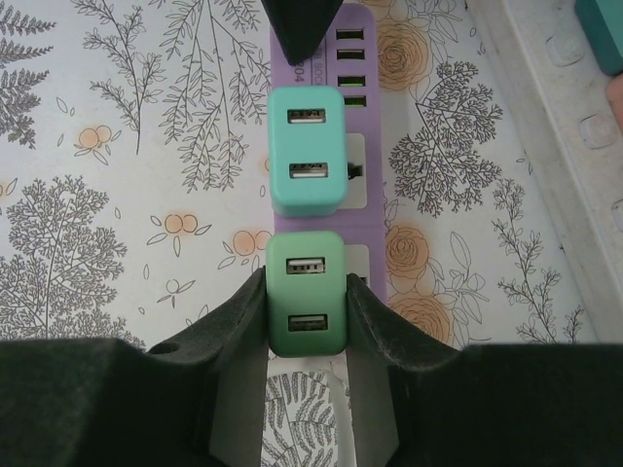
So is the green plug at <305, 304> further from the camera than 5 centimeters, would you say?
Yes
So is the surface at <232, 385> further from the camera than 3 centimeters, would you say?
Yes
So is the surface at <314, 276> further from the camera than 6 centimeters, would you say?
Yes
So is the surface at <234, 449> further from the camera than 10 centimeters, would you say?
No
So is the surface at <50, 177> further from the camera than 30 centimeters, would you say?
No
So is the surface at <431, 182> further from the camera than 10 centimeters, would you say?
Yes
